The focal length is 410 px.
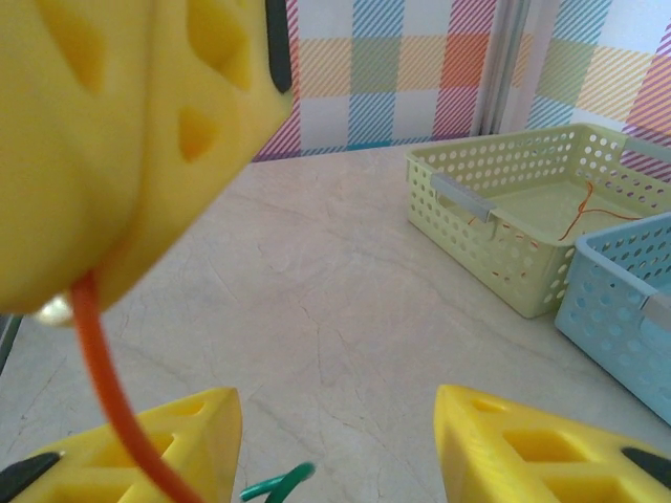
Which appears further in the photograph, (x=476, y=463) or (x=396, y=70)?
(x=396, y=70)

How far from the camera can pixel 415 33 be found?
0.673m

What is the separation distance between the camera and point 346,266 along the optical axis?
1.344 feet

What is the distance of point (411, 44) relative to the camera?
0.680 m

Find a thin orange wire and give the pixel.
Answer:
(582,210)

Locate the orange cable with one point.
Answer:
[105, 387]

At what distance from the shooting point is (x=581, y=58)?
612mm

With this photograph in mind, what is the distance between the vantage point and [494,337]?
0.332m

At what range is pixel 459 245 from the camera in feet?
1.320

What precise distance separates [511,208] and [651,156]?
0.163 metres

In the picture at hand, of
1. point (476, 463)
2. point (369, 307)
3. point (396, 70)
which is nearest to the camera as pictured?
point (476, 463)

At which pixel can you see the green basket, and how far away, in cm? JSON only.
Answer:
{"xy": [493, 225], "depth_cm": 34.5}

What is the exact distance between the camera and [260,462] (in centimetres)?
24.5

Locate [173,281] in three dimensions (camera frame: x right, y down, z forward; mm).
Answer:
(-148, 27, 387)

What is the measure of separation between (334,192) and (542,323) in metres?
0.301

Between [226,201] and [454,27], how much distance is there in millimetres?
494

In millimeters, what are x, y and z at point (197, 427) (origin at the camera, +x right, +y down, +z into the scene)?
(-23, 31, 72)

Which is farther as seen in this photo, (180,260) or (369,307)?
(180,260)

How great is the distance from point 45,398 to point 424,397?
26.0 cm

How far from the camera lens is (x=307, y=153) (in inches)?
28.44
